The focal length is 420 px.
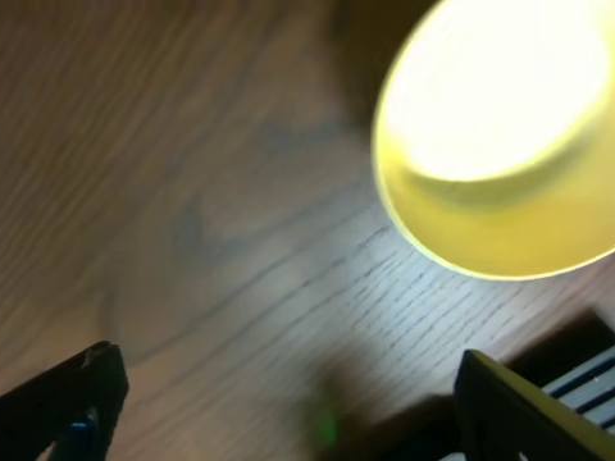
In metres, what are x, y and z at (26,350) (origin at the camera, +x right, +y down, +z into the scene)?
(-0.174, 0.074, 0.247)

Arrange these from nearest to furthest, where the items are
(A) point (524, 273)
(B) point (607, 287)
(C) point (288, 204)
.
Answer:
(A) point (524, 273)
(C) point (288, 204)
(B) point (607, 287)

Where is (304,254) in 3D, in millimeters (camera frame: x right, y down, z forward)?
(-2, 12, 220)

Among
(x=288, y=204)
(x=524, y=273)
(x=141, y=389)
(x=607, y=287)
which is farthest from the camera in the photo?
(x=141, y=389)

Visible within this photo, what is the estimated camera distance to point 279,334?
243mm

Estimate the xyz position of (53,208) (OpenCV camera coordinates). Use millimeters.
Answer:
(-132, -12, 208)

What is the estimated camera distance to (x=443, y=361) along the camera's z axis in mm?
251

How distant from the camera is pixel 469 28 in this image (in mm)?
175

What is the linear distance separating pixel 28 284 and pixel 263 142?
159 mm

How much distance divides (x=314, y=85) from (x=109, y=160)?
105 mm

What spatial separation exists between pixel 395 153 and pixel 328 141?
0.104 feet

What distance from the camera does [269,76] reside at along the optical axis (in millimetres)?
183

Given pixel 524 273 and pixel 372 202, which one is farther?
pixel 372 202

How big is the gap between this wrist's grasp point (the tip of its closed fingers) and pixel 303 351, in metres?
0.157

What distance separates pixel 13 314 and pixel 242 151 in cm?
17.2

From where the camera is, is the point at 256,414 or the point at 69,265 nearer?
the point at 69,265

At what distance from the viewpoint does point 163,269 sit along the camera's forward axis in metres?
0.224

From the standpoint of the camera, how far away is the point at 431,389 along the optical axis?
26.0cm

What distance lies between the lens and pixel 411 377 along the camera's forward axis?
256 mm

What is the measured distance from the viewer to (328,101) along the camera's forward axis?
0.188 m

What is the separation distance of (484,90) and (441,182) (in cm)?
4.4

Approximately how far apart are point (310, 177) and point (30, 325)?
191 millimetres

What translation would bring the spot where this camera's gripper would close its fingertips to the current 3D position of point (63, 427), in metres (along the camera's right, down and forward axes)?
(-0.038, 0.001, -0.023)

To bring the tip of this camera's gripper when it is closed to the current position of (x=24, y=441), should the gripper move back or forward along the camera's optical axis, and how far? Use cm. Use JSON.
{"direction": "back", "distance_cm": 3.3}

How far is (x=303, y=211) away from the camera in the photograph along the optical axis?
210mm

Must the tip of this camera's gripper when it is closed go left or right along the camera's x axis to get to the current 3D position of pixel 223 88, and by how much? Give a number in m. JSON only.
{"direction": "left", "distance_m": 0.032}
